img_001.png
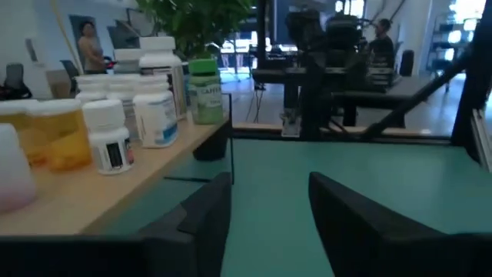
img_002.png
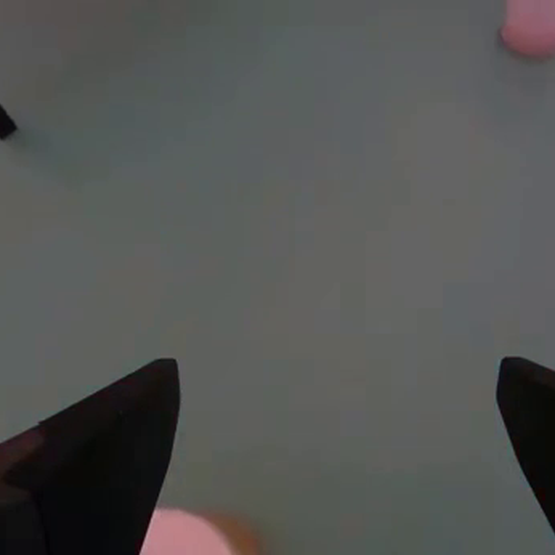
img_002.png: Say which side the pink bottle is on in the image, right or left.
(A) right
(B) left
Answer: A
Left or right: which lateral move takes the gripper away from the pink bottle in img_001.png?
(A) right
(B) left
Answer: A
